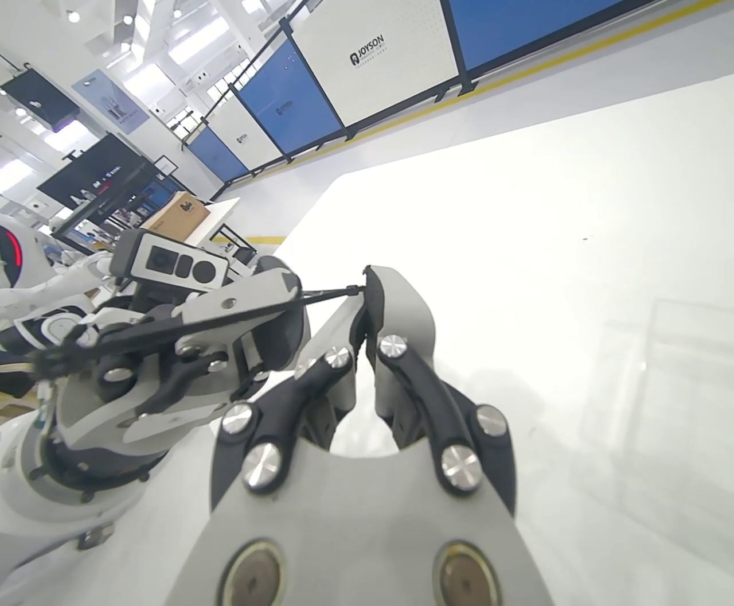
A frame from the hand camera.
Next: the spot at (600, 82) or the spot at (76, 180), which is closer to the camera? The spot at (600, 82)
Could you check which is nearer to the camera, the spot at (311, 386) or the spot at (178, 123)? The spot at (311, 386)
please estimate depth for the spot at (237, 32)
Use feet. 11.8 feet
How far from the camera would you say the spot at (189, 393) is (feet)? 0.4 feet
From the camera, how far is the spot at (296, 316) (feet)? 0.4 feet
